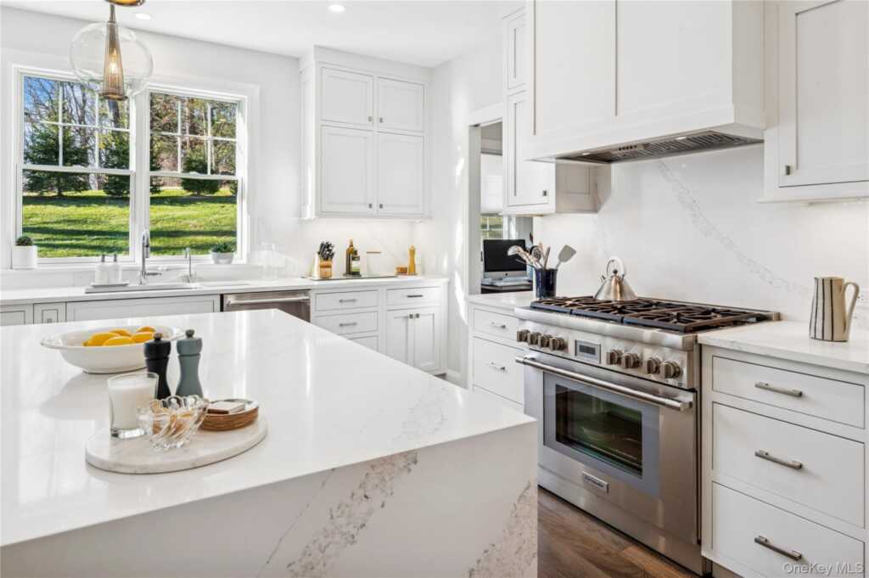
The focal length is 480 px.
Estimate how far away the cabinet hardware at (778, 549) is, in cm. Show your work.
Edges: (754, 537), (802, 559)
Real span: about 17.6 cm
Span in pixels = sqrt((802 - 754)^2 + (559 - 537)^2) = 53 px
Depth = focal length * real span / span in pixels = 480 * 17.6 / 53 = 159.4 cm
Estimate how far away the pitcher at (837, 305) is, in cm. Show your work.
Edges: (834, 276), (834, 342)
Real span: about 23.8 cm
Span in pixels = 342 - 276 = 66 px
Depth = focal length * real span / span in pixels = 480 * 23.8 / 66 = 173.1 cm
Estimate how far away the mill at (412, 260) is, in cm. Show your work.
Edges: (412, 244), (412, 275)
Real span: about 29.0 cm
Span in pixels = 275 - 244 = 31 px
Depth = focal length * real span / span in pixels = 480 * 29.0 / 31 = 449.0 cm
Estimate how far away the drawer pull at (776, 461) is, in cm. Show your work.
Edges: (754, 452), (803, 468)
Real span: about 17.1 cm
Span in pixels = sqrt((803 - 754)^2 + (468 - 452)^2) = 52 px
Depth = focal length * real span / span in pixels = 480 * 17.1 / 52 = 157.8 cm
